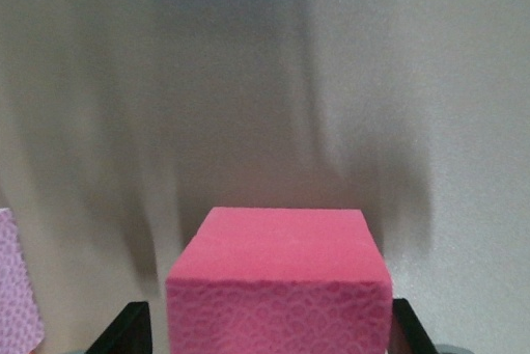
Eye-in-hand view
| jaw alignment to the pale pink block seen at x=1, y=323 | left 10.2 centimeters and down 0.2 centimeters |
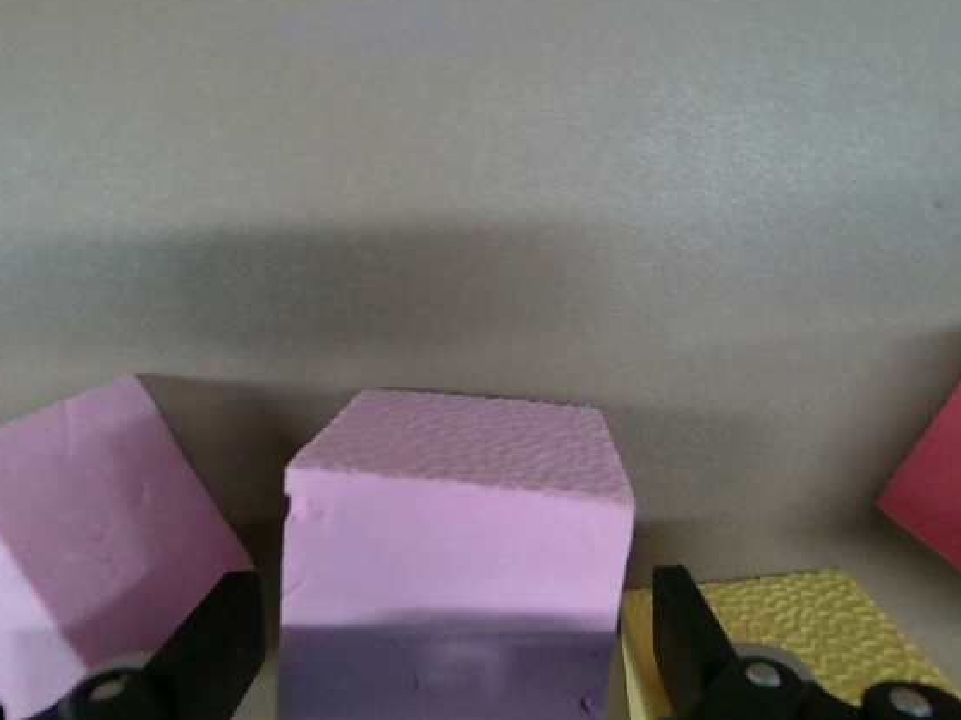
| jaw alignment to the pink block seen at x=88, y=536 | left 7.6 centimeters and up 2.0 centimeters |
